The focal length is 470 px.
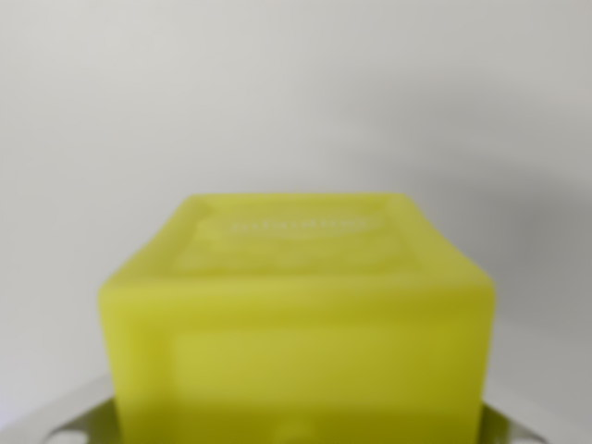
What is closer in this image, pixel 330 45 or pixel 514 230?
pixel 330 45

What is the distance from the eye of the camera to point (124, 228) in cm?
34.2

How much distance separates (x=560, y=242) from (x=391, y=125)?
0.153m

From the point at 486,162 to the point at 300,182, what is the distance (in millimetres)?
131

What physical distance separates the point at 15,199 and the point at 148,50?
0.144m

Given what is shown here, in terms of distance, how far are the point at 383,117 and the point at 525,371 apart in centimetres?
23.2

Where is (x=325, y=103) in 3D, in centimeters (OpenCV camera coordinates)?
(1.5, -8.2, 31.8)

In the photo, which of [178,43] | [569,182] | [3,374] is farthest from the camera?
[3,374]

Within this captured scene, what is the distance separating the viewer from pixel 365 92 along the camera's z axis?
31.6 cm

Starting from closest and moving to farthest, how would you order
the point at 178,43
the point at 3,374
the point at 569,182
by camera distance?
the point at 178,43, the point at 569,182, the point at 3,374

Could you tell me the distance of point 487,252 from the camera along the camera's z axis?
1.141ft

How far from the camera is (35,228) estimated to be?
342 mm

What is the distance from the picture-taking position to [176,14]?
0.993 feet

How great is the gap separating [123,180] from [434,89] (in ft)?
0.734

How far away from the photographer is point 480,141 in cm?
32.6

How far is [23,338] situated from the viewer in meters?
0.365

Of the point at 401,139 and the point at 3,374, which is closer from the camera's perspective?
the point at 401,139

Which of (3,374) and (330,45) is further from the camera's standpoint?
(3,374)

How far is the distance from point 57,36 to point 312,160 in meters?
0.184

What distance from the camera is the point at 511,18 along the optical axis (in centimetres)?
30.4

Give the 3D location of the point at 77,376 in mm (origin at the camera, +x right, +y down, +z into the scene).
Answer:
(-179, 122, 375)

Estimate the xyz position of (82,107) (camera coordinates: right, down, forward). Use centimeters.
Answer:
(-14.9, -7.8, 31.9)

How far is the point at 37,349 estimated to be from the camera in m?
0.368
